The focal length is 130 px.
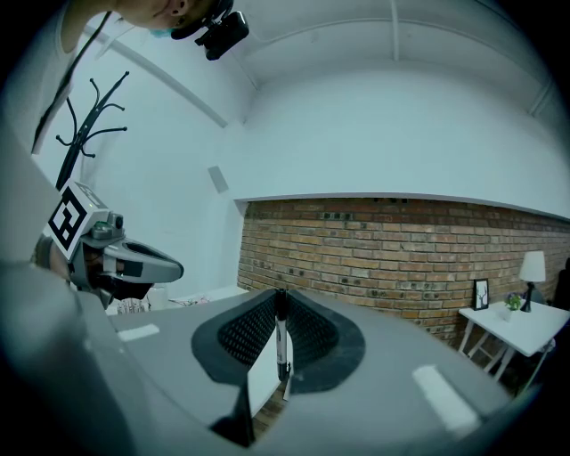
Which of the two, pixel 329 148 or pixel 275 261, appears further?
pixel 275 261

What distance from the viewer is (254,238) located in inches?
41.94

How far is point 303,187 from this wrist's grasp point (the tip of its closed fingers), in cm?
75.1

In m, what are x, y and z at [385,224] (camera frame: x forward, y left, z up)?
(0.678, -0.587, 0.001)

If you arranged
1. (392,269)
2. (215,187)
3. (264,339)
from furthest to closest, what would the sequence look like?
(215,187), (392,269), (264,339)

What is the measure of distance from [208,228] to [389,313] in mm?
1349

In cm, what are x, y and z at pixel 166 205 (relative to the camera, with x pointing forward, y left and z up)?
(69.7, 74.8, 12.6)

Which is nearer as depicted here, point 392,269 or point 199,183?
point 392,269

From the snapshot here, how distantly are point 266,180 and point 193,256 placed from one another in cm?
76.9

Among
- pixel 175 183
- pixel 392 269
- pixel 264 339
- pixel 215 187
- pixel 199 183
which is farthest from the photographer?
pixel 215 187

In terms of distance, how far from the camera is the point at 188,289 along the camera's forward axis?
81.3 cm

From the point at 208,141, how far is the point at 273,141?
1.749 ft

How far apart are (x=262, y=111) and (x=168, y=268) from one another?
59.69 inches

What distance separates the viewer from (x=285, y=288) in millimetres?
877

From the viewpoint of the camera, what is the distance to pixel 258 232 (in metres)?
1.06

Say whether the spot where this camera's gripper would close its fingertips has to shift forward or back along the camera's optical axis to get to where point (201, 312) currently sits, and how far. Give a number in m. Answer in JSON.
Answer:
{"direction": "back", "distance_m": 0.046}

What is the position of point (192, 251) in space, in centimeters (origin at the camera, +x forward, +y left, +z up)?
(86.4, 66.6, -19.4)

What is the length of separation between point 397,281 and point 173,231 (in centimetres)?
140.2

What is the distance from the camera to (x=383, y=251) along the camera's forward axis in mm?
660

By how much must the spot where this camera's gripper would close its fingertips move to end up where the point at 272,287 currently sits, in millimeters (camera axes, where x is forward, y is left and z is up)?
(812, 75, -396)

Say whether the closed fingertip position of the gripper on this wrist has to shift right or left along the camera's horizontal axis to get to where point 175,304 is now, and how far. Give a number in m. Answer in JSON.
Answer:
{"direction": "left", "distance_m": 0.462}

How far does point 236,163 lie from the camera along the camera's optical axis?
102.0 cm

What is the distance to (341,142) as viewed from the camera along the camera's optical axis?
0.72 metres

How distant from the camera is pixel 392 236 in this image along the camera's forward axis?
65.0 centimetres

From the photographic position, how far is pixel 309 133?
2.716ft

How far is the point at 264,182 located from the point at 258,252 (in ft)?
1.74

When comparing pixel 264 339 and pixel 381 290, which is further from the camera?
pixel 381 290
